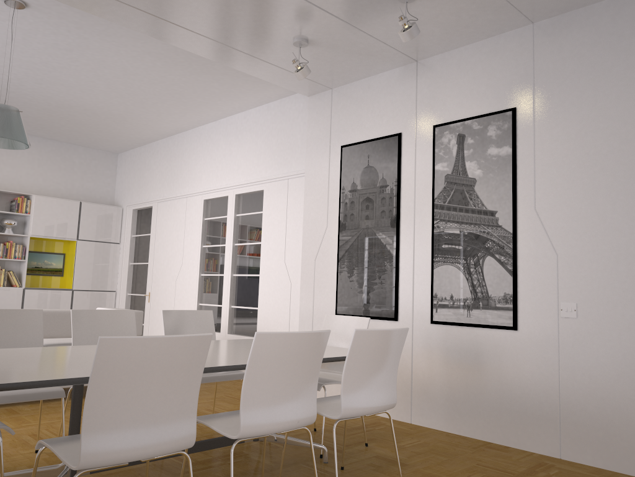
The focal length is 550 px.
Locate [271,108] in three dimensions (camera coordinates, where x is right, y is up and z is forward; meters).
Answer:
(-0.58, 1.51, 7.01)

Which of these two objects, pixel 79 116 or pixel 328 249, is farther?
pixel 79 116

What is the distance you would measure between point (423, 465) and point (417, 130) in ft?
9.53

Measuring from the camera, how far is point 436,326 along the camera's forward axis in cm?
476

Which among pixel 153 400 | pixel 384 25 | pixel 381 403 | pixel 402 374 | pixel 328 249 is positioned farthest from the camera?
pixel 328 249

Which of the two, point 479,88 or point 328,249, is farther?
point 328,249

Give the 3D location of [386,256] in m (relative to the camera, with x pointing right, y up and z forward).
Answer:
(0.66, -0.28, 5.21)

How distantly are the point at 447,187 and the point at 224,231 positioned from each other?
12.0ft

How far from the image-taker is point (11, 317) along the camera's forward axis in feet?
11.8

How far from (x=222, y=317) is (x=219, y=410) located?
2.28 metres

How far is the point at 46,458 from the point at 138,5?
336 centimetres

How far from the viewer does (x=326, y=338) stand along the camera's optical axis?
108 inches

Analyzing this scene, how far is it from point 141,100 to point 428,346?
4.82m

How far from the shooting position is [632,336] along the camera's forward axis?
12.1ft

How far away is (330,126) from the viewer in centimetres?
597

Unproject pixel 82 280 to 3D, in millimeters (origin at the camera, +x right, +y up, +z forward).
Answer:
(-3913, -888, 9142)

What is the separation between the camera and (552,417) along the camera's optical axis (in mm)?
3987

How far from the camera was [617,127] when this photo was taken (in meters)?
3.89

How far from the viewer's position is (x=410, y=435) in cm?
443

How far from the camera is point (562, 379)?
156 inches

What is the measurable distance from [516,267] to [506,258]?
106 mm

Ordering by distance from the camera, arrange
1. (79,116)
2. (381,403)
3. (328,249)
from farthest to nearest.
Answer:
(79,116)
(328,249)
(381,403)

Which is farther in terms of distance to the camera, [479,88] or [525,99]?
[479,88]
